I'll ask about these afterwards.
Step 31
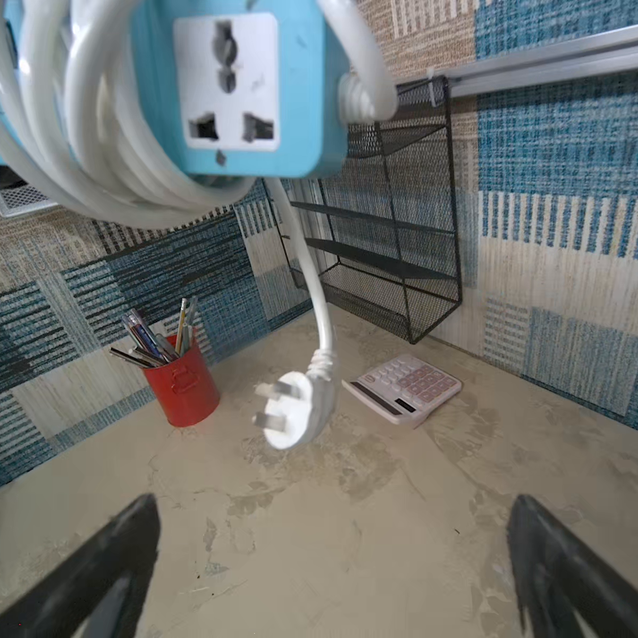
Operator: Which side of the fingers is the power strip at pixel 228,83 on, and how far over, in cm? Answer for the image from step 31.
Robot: Left by 3.5 cm.
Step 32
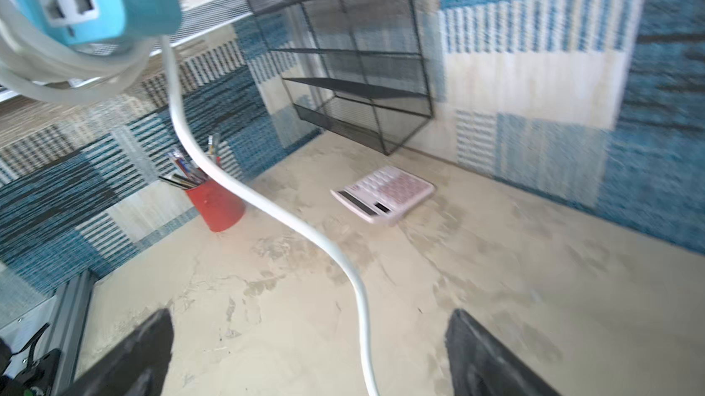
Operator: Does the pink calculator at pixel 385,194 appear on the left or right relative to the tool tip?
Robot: Right.
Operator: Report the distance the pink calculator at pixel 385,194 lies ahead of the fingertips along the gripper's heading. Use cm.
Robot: Around 36.1 cm.
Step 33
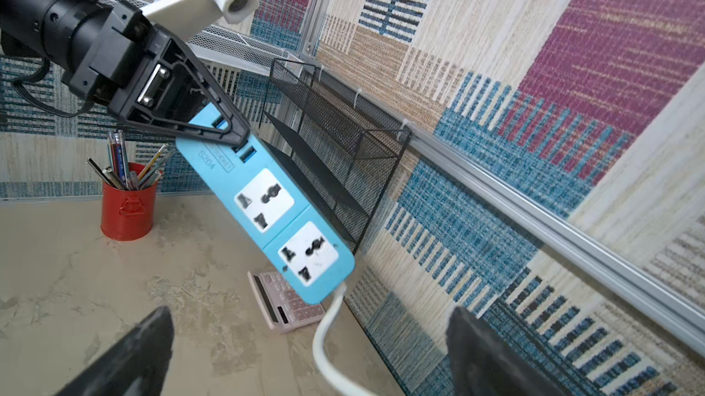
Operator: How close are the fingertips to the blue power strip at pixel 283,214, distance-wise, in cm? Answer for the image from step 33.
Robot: Around 11.6 cm.
